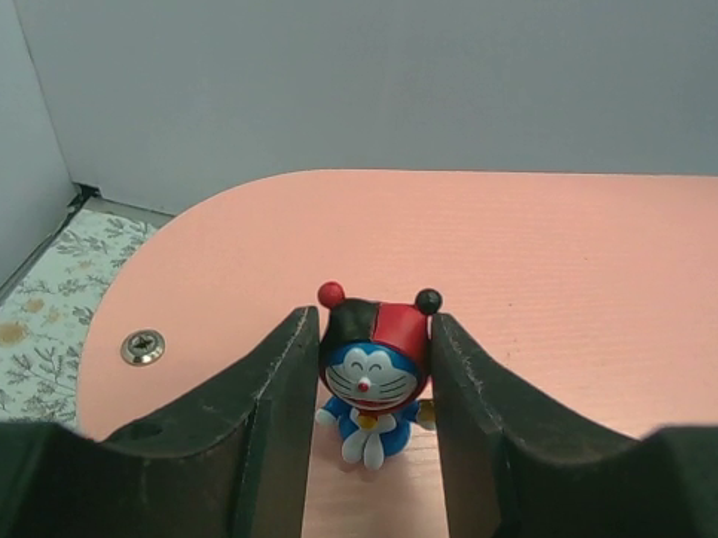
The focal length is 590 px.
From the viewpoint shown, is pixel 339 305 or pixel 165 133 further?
pixel 165 133

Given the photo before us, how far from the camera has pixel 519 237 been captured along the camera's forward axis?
0.233m

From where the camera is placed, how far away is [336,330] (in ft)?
0.466

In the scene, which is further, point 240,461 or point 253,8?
point 253,8

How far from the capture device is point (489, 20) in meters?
0.516

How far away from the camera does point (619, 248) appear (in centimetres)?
23.5

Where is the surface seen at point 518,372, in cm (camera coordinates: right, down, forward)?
(5.1, 3.3, 18.6)

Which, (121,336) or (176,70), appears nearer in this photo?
(121,336)

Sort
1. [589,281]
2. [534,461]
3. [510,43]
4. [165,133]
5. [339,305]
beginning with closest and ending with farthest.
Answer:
[534,461] < [339,305] < [589,281] < [510,43] < [165,133]

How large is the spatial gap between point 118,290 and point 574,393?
150 millimetres

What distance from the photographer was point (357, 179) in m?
0.246

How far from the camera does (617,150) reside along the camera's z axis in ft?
1.928

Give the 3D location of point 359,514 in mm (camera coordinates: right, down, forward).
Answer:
(0, 62, 149)

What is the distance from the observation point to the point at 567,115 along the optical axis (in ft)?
1.869

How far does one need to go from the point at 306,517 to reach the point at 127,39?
1.901ft

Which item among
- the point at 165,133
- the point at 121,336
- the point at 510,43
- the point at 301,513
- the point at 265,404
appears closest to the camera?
the point at 265,404

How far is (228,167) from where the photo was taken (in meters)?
0.693

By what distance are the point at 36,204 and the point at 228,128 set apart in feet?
0.821

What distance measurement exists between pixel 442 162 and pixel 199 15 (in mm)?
287

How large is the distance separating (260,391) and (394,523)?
0.076 metres

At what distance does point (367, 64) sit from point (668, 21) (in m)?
0.272

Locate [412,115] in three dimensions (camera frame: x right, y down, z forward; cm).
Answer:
(5.6, -16.0, 60.1)

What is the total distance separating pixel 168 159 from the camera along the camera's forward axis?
699mm
